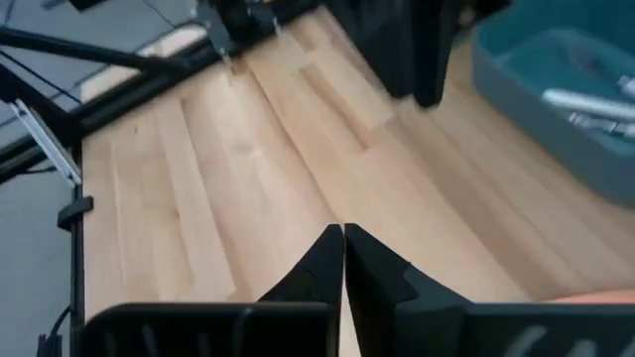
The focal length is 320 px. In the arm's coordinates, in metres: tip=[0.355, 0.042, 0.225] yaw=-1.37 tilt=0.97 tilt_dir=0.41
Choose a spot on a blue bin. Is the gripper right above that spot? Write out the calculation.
Blue bin: at (528, 43)
Going straight down, the gripper lands at: (398, 332)
Gap right in the picture ≈ 0.213 m
Gap up in the picture ≈ 0.330 m
Picture right, in the arm's axes = (cos(yaw), sin(yaw)) = (cos(-1.37), sin(-1.37)) = (0.199, -0.980)
Picture up, in the arm's axes = (-sin(yaw), cos(yaw)) = (0.980, 0.199)
Move = gap right × picture right + gap up × picture up = 0.213 × (0.199, -0.980) + 0.330 × (0.980, 0.199) = (0.366, -0.143) m
New position = tip + move = (0.355, 0.042) + (0.366, -0.143) = (0.721, -0.101) m
Distance to move = √(0.366² + (-0.143)²) = 0.393 m
Lined up (within 0.02 m)? 0.393 ≥ 0.02, so no
